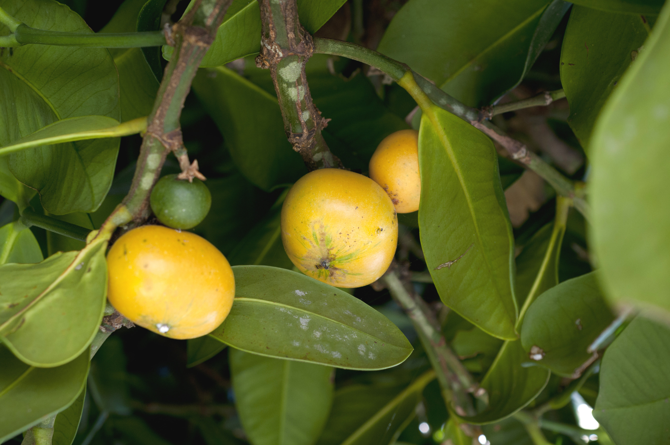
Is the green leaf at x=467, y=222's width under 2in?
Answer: yes
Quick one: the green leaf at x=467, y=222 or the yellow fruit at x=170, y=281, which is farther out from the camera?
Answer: the green leaf
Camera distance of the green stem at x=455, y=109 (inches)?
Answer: about 7.8in
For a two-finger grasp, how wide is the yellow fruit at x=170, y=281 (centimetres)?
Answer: about 3.7cm
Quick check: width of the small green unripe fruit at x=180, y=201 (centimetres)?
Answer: about 1.7cm
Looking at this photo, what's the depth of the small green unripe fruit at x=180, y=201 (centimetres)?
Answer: about 14.7cm
